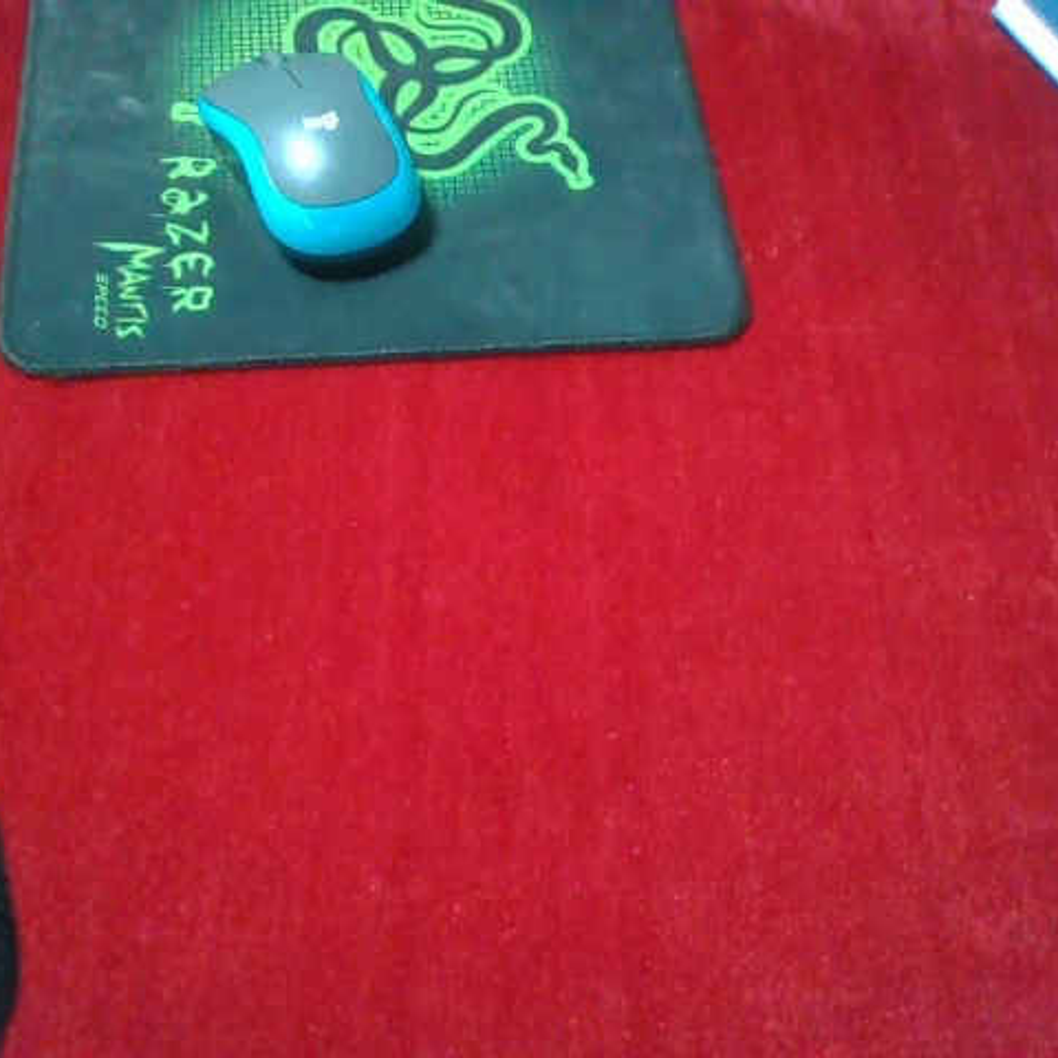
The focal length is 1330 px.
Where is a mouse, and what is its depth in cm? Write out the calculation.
Location: (314, 137)
Opposite edges: (252, 192), (389, 112)
Apparent size = √((389 − 252)² + (192 − 112)²) = 159 px
True size ≈ 5.3 cm
Distance from the camera = focal length × true size / apparent size = 1330 × 5.3 / 159 = 44.3 cm
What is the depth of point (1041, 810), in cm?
10.8
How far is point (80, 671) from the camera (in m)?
0.371
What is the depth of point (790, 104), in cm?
50.4
